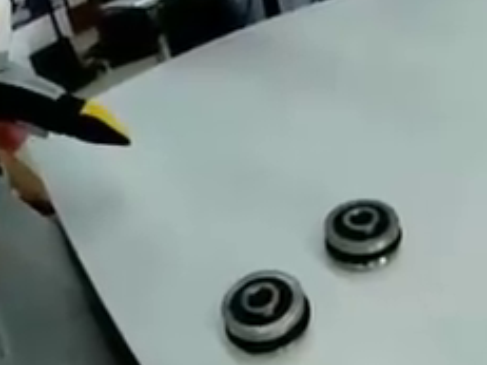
In the real world, how wide is the small metal wheel located at <266, 313>? Use centimeters. Number only.
4.2
Please tell me the depth of the small metal wheel located at <266, 313> as seen from the camera. Use centimeters. Number only.
21.2
